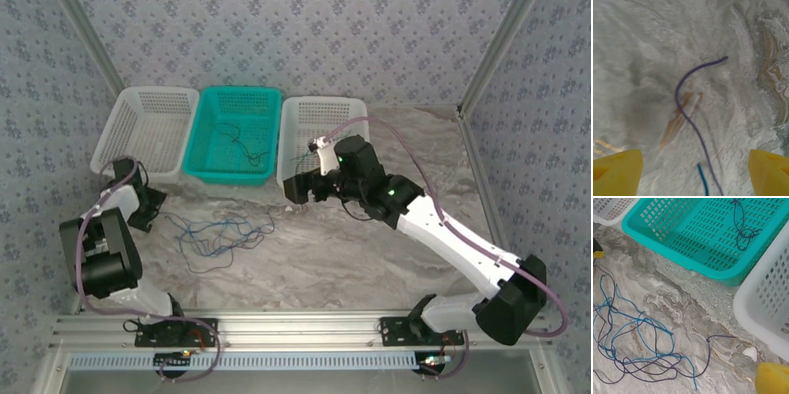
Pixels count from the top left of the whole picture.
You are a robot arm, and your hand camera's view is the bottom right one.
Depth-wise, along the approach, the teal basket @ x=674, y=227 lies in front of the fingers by 0.439 m.
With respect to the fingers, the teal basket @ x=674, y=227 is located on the right.
